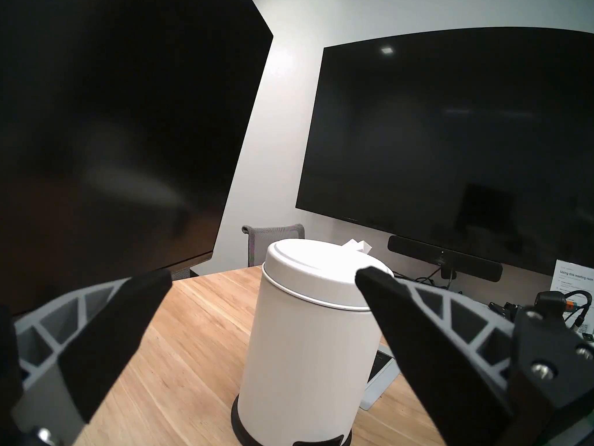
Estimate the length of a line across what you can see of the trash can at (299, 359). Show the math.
Real size ≈ 15.1 cm
Edge pixels: (248, 348), (368, 374)
Size in the image = √((368 − 248)² + (374 − 348)²) = 123 px
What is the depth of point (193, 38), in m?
0.26
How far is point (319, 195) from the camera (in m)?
1.54
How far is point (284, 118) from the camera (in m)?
1.88
